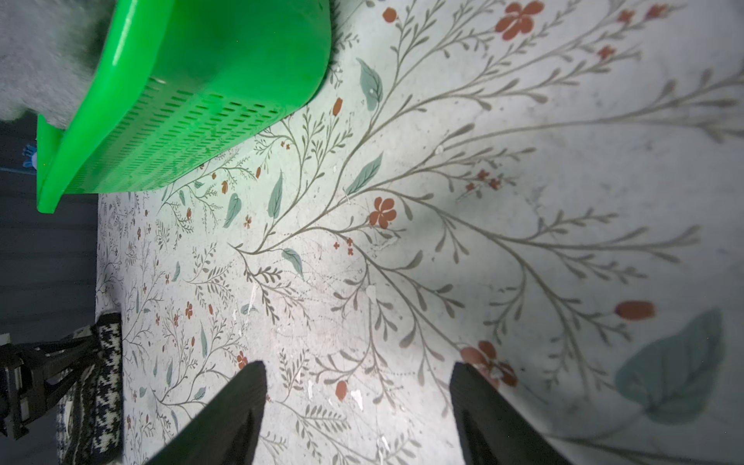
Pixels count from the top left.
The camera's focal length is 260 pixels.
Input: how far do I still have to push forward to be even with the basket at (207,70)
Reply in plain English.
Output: Something like 6.8cm.
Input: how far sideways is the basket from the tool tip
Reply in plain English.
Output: About 6.9cm to the left.
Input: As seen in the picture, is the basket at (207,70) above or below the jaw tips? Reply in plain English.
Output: In the picture, the basket at (207,70) is above the jaw tips.
